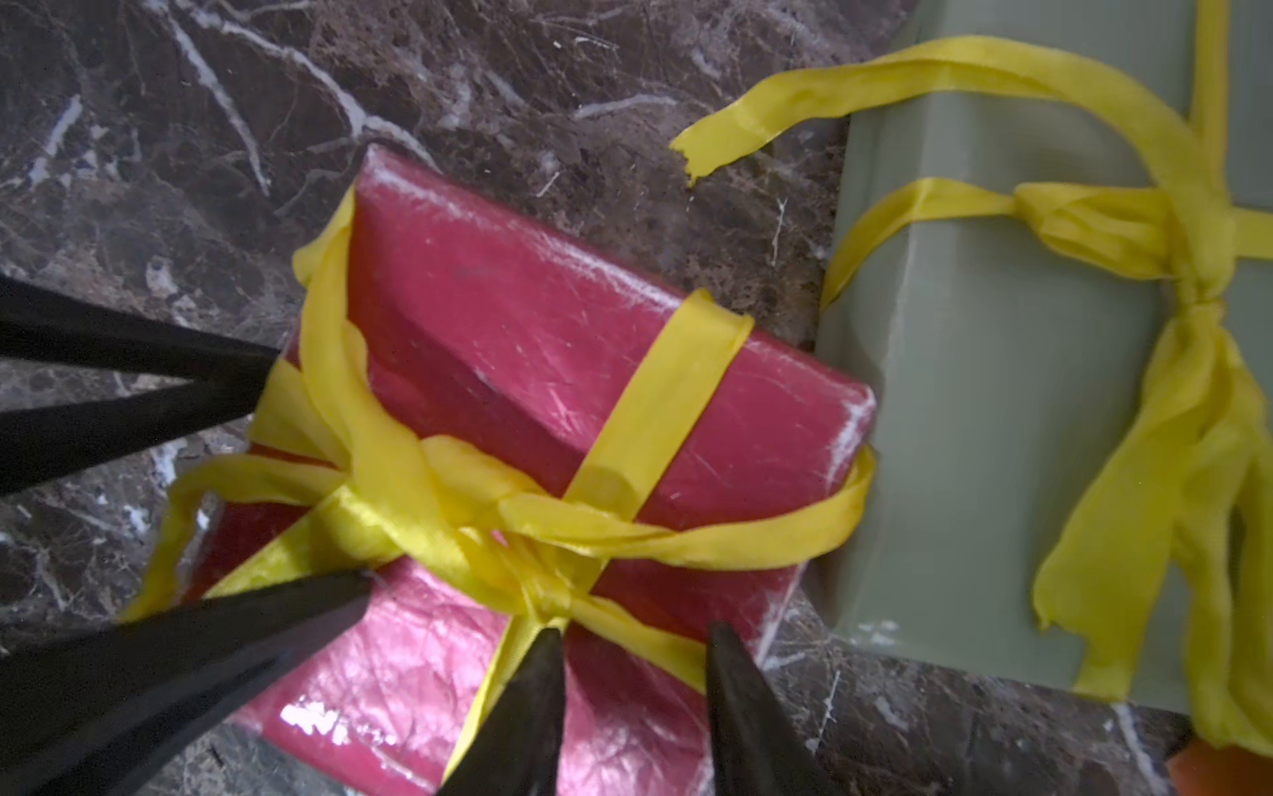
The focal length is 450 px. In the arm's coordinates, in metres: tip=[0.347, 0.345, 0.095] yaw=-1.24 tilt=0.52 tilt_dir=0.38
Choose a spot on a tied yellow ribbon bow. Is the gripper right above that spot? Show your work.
Tied yellow ribbon bow: at (1107, 578)
Going straight down, the gripper lands at: (635, 643)
Gap right in the image ≈ 0.106 m
Gap up in the image ≈ 0.013 m
Image right, in the arm's axes = (cos(yaw), sin(yaw)) = (cos(-1.24), sin(-1.24)) = (0.325, -0.946)
Image up, in the arm's axes = (-sin(yaw), cos(yaw)) = (0.946, 0.325)
Move = gap right × image right + gap up × image up = 0.106 × (0.325, -0.946) + 0.013 × (0.946, 0.325) = (0.047, -0.096) m
Goal = tip + move = (0.347, 0.345) + (0.047, -0.096) = (0.394, 0.249) m
Distance to move = √(0.047² + (-0.096)²) = 0.107 m
Lined up (within 0.02 m)? 0.107 ≥ 0.02, so no
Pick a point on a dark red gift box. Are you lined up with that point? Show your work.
Dark red gift box: at (510, 327)
Going straight down, the gripper lands at: (635, 643)
Gap right in the image ≈ -0.029 m
Gap up in the image ≈ 0.065 m
Image right, in the arm's axes = (cos(yaw), sin(yaw)) = (cos(-1.24), sin(-1.24)) = (0.325, -0.946)
Image up, in the arm's axes = (-sin(yaw), cos(yaw)) = (0.946, 0.325)
Move = gap right × image right + gap up × image up = -0.029 × (0.325, -0.946) + 0.065 × (0.946, 0.325) = (0.052, 0.049) m
Goal = tip + move = (0.347, 0.345) + (0.052, 0.049) = (0.399, 0.394) m
Distance to move = √(0.052² + 0.049²) = 0.071 m
Lined up (within 0.02 m)? 0.071 ≥ 0.02, so no
